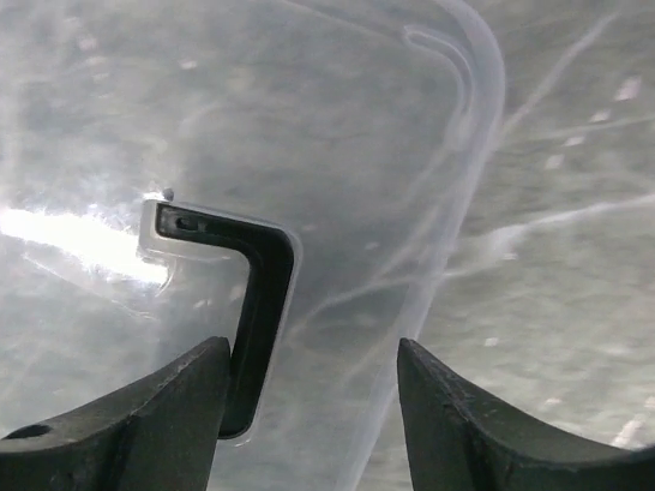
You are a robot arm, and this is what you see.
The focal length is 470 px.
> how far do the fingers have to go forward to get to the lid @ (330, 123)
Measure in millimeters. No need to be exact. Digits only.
49
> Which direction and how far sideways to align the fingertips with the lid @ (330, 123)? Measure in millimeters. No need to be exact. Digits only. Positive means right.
-2
